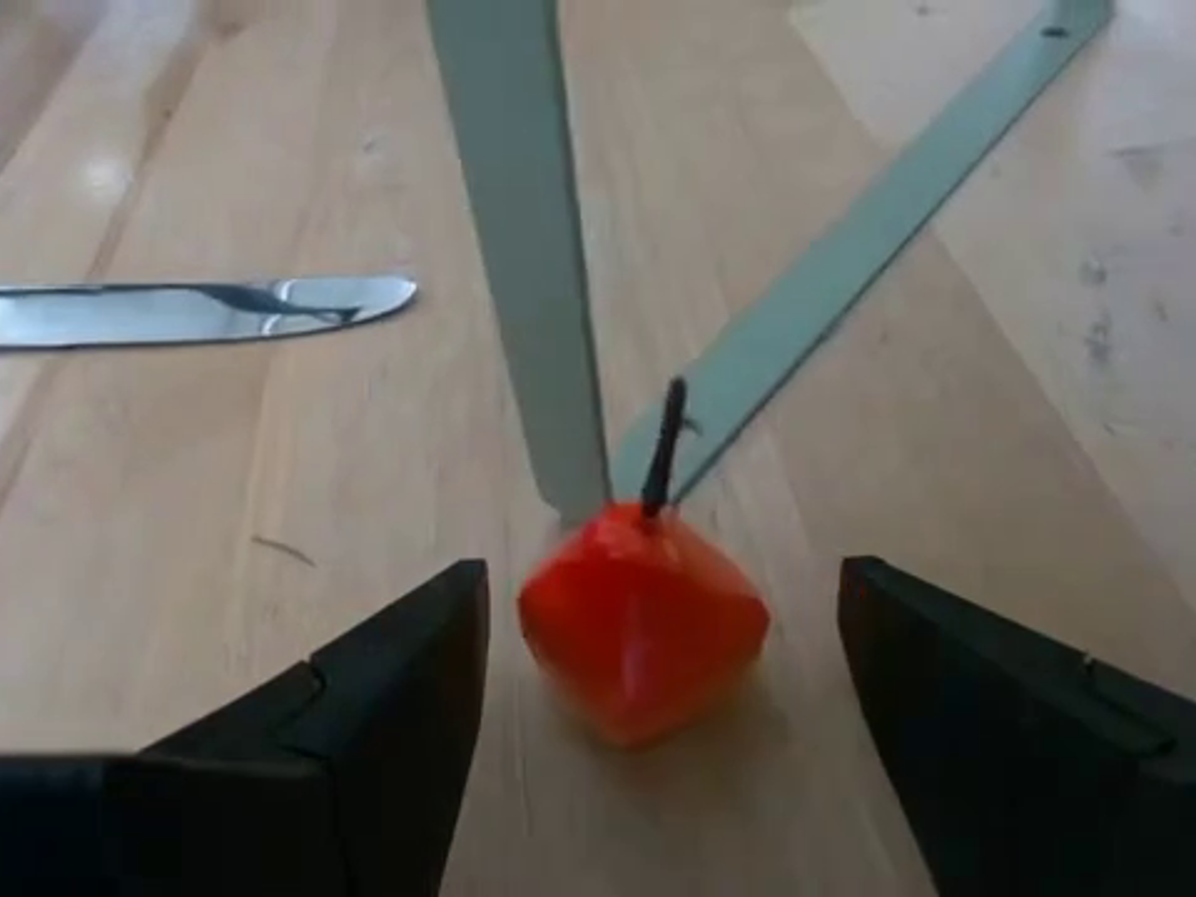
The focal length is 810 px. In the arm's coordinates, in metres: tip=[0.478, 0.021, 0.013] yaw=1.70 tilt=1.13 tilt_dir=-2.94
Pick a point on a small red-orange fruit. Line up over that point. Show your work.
Small red-orange fruit: pixel (641, 619)
Going straight down, the gripper lands at: (662, 590)
Error right in the picture ≈ -0.003 m
Error up in the picture ≈ -0.014 m
Picture right, in the arm's axes = (cos(yaw), sin(yaw)) = (cos(1.70), sin(1.70)) = (-0.129, 0.992)
Picture up, in the arm's axes = (-sin(yaw), cos(yaw)) = (-0.992, -0.129)
Move = error right × picture right + error up × picture up = -0.003 × (-0.129, 0.992) + (-0.014) × (-0.992, -0.129) = (0.014, -0.001) m
Goal = tip + move = (0.478, 0.021) + (0.014, -0.001) = (0.492, 0.020) m
Distance to move = √(0.014² + (-0.001)²) = 0.014 m
Lined up before moving (within 0.02 m)? 0.014 < 0.02, so yes
